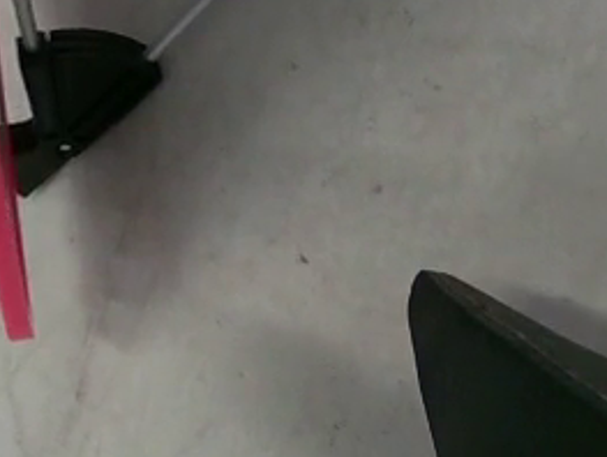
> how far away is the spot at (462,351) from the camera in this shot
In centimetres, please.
Looks like 13.4 cm.
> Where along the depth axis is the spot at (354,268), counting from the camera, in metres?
Depth: 0.201 m.
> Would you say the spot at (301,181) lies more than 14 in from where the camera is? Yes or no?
no
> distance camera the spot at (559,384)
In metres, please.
That's 0.103 m.
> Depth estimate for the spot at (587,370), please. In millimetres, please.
It's roughly 108 mm from the lens.
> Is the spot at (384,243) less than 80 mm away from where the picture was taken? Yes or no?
no
